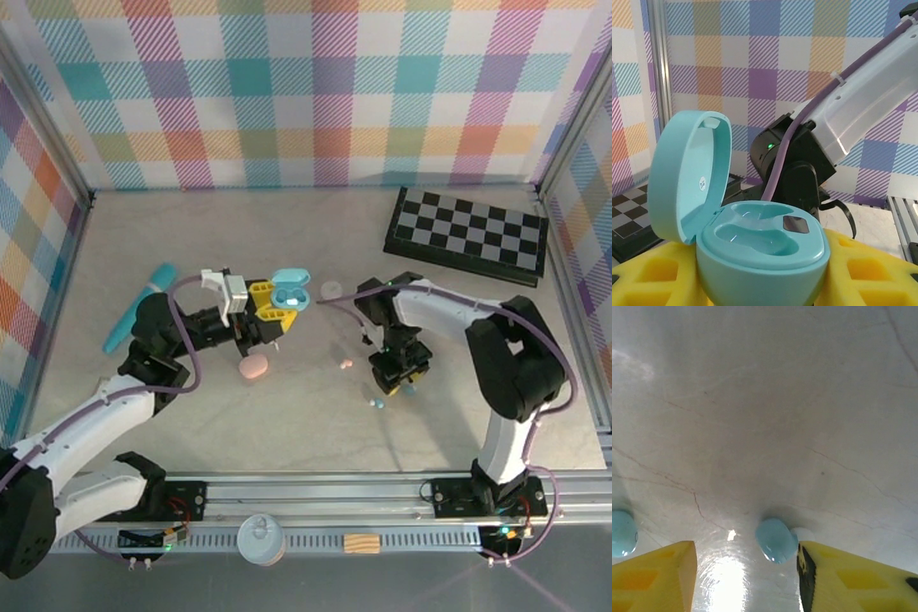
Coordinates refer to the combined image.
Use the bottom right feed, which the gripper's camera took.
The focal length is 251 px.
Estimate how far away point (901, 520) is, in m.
0.109
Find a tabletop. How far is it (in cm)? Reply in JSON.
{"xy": [764, 401], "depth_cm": 7.2}
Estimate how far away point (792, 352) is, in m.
0.063
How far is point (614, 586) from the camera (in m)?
0.064
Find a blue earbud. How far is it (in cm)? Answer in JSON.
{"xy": [776, 540], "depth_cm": 9.9}
